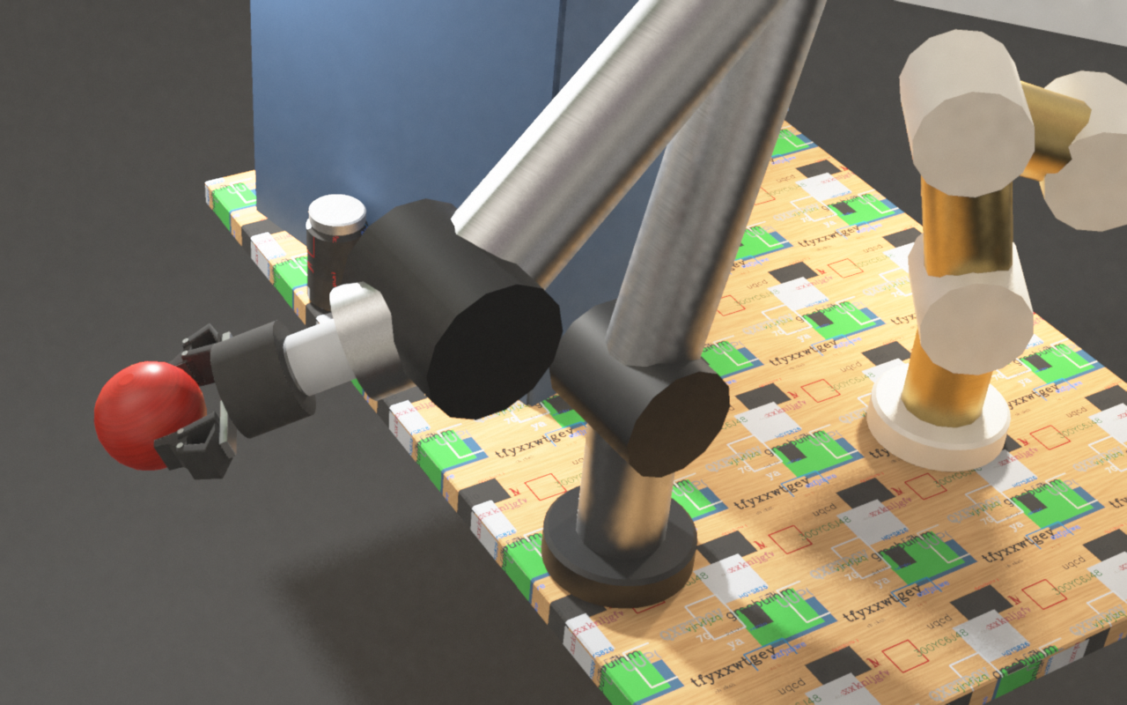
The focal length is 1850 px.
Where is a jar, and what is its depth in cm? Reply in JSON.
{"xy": [331, 243], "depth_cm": 186.4}
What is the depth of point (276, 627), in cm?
247.2
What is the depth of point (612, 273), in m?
1.81
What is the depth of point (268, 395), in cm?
122.3
